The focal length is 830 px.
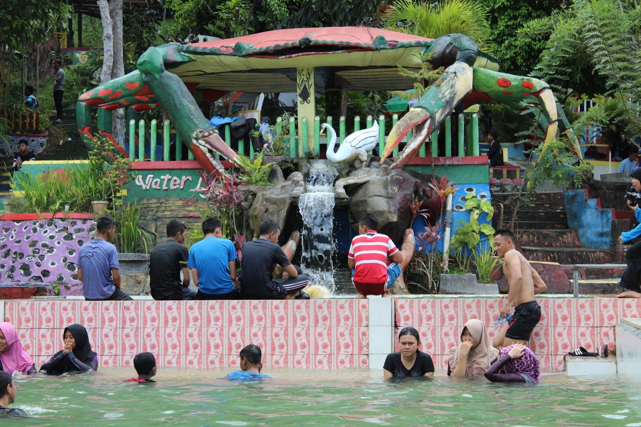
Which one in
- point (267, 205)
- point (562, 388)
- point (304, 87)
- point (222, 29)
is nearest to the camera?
point (562, 388)

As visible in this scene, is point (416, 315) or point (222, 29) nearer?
point (416, 315)

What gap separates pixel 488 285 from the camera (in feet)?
42.5

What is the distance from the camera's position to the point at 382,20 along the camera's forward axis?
22.0 meters

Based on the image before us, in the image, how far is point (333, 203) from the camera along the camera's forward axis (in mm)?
13180

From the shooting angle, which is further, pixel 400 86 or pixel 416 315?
pixel 400 86

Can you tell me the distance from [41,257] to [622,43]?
37.7ft

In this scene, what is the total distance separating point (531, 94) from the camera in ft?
49.4

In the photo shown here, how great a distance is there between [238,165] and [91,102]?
368 centimetres

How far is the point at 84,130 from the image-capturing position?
16.0 m

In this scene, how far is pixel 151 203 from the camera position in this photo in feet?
49.5

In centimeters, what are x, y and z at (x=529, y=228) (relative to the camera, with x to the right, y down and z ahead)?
(395, 29, 1573)

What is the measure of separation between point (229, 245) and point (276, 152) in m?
5.64

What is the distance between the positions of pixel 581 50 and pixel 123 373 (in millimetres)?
13057

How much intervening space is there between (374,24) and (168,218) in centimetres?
993

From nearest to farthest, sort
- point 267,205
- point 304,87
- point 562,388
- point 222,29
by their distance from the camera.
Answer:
point 562,388 → point 267,205 → point 304,87 → point 222,29

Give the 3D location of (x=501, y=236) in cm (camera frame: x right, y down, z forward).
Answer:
(186, 24, 856)

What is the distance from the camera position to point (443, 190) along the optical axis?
46.1 feet

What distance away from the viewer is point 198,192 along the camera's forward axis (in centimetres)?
1493

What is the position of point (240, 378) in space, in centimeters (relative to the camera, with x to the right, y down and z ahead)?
(-75, 156, 787)

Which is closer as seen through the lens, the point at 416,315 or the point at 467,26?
the point at 416,315

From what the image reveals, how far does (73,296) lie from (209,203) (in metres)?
2.62

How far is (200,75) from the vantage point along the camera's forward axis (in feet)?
53.8
